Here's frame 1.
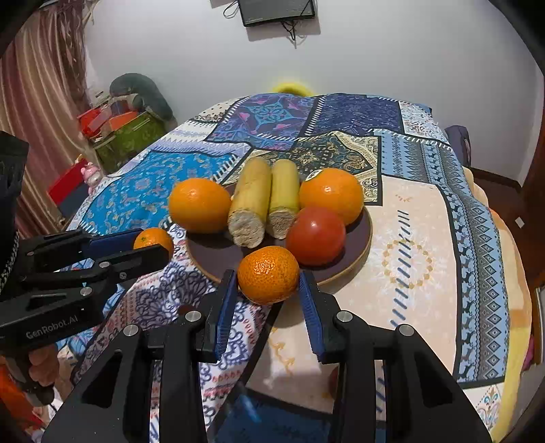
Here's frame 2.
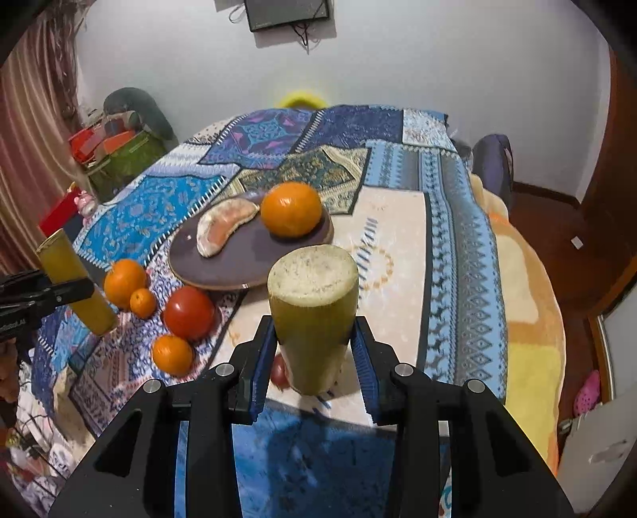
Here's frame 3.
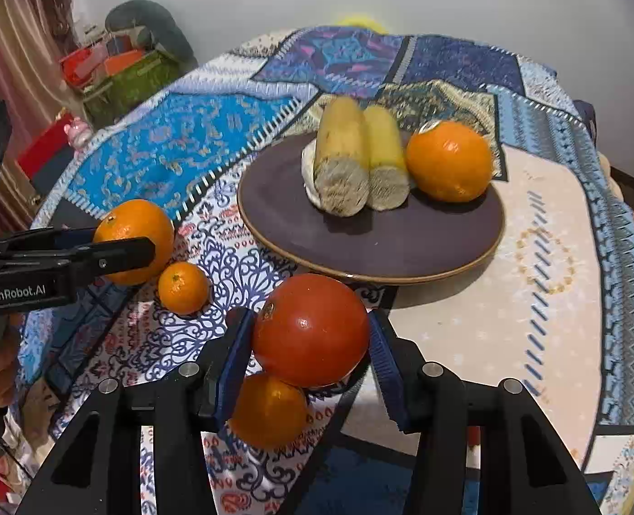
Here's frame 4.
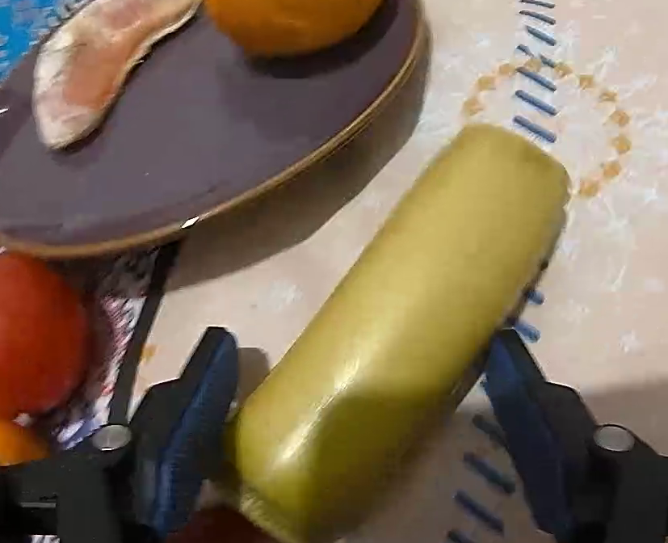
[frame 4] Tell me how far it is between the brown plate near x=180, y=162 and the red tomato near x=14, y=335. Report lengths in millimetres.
77 mm
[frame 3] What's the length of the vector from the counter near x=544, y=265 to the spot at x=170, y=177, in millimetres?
335 mm
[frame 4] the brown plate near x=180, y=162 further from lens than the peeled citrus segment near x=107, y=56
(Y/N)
N
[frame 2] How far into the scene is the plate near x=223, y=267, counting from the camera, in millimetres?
251 mm
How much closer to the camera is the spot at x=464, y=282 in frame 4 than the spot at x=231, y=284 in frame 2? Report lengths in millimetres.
108 mm
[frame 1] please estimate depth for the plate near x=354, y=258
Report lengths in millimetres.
160 mm
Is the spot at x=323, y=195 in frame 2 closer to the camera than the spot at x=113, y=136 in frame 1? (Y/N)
Y
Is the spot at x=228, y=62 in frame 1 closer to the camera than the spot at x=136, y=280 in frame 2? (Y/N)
N
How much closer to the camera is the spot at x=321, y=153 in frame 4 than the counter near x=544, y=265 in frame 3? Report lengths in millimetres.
25 mm
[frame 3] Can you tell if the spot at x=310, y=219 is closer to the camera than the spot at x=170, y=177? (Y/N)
Y
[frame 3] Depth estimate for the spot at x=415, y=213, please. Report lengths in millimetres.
187 mm
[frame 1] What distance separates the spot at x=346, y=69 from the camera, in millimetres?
865 mm
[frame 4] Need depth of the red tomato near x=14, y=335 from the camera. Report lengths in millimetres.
112 mm
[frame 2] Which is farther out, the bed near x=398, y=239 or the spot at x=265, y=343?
the bed near x=398, y=239
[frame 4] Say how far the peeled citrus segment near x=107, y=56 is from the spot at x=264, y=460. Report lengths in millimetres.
175 mm
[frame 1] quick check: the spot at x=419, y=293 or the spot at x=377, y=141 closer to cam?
the spot at x=419, y=293
